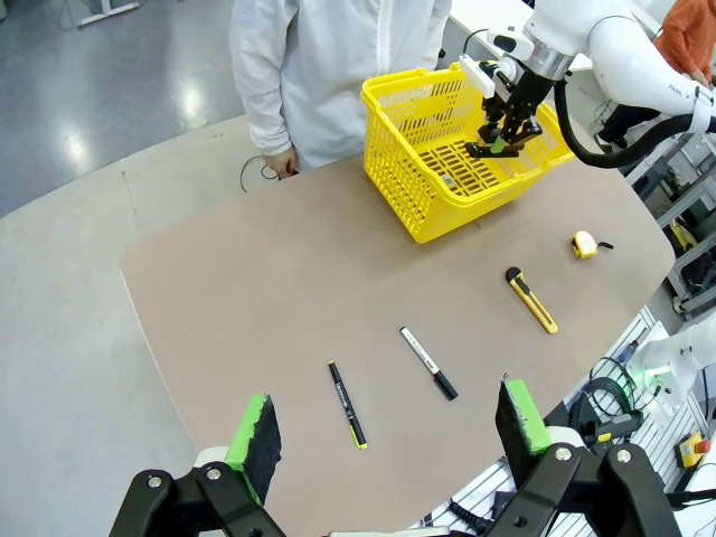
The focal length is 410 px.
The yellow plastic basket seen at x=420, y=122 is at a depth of 73 cm.
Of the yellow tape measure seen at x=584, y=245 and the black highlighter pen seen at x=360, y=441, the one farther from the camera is the yellow tape measure.
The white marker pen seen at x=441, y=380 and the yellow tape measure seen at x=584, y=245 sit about 45 cm from each other.
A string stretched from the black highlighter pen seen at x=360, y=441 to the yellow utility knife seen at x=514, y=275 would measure 40 cm.
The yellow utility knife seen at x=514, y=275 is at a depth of 71 cm.
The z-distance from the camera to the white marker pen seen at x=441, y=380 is 60 cm.
